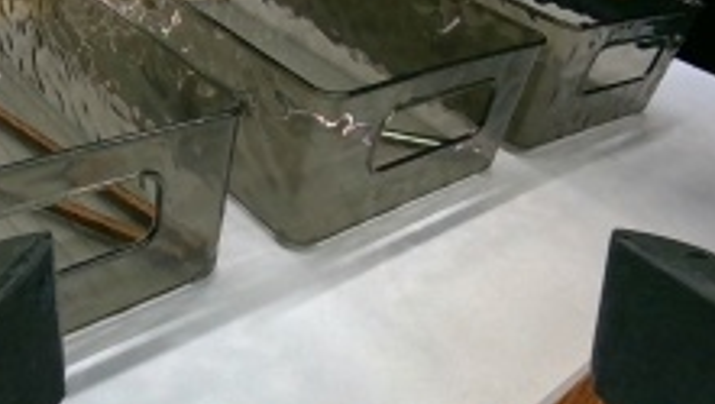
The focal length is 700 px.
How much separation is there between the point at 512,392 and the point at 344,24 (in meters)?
0.273

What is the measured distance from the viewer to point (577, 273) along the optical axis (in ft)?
1.101

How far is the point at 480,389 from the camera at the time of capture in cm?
26.2

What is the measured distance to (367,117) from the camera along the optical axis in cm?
27.9

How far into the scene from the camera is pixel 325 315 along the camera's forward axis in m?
0.273

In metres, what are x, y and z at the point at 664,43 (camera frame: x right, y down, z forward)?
(0.187, -0.097, 0.459)

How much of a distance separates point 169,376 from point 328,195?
0.329ft

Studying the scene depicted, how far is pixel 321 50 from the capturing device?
1.539ft

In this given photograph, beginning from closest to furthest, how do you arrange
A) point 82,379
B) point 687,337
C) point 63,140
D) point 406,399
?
point 687,337 < point 82,379 < point 406,399 < point 63,140

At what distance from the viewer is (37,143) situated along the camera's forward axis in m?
0.310

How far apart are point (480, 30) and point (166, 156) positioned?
216 millimetres

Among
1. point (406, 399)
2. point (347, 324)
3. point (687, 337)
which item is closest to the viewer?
point (687, 337)

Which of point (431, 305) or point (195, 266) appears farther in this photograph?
point (431, 305)

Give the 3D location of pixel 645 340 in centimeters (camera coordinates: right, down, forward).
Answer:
(3.6, 1.8, 9.3)

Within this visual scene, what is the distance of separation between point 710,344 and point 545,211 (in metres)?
0.297

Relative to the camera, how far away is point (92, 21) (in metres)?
0.292

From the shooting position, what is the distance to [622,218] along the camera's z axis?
0.385m

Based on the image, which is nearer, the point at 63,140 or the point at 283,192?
the point at 283,192

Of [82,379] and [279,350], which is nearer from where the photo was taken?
[82,379]

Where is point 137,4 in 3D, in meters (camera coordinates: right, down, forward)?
(-0.105, -0.094, 0.326)

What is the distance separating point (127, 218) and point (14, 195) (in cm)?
10.3

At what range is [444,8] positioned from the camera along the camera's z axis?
0.392 metres

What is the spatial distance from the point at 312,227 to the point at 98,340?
0.102 meters
